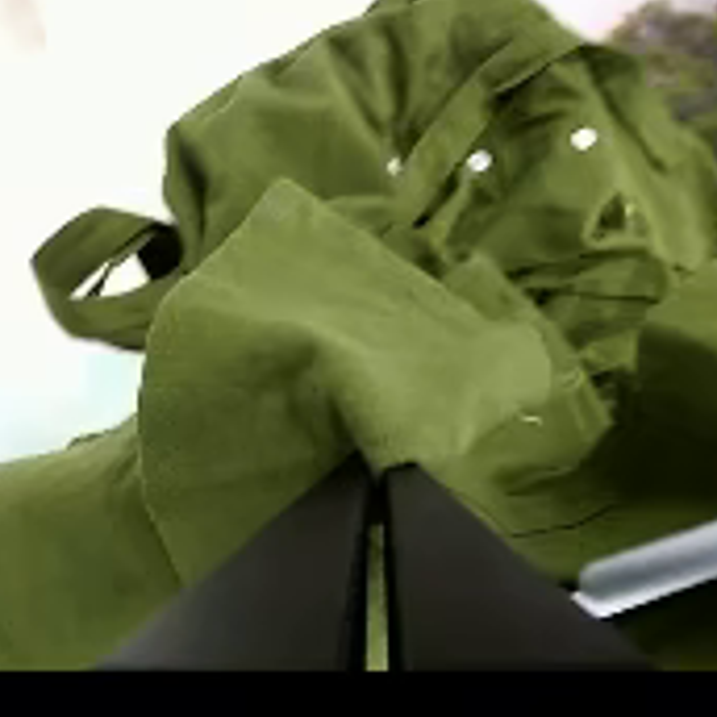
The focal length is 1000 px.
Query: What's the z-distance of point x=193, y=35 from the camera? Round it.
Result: 59 cm
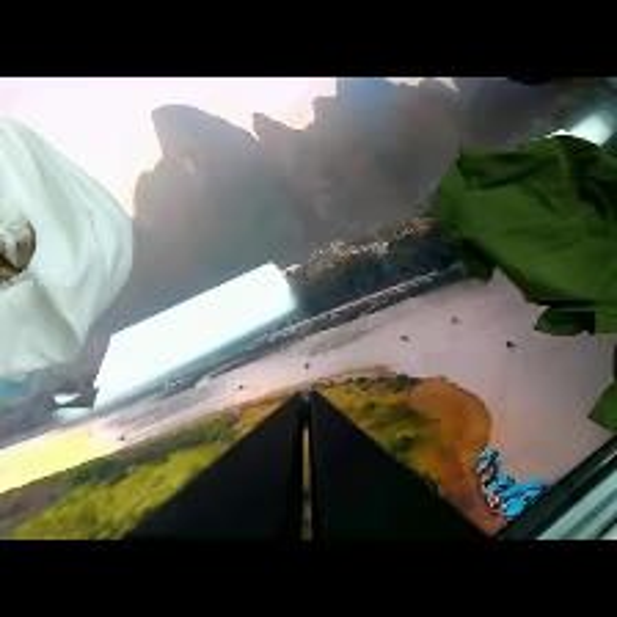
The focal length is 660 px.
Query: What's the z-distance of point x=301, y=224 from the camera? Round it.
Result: 79 cm
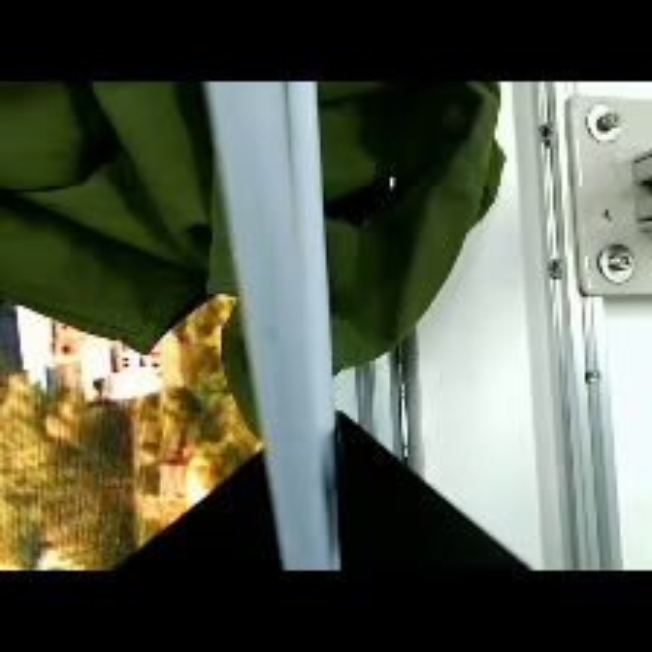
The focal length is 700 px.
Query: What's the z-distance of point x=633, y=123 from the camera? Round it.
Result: 36 cm
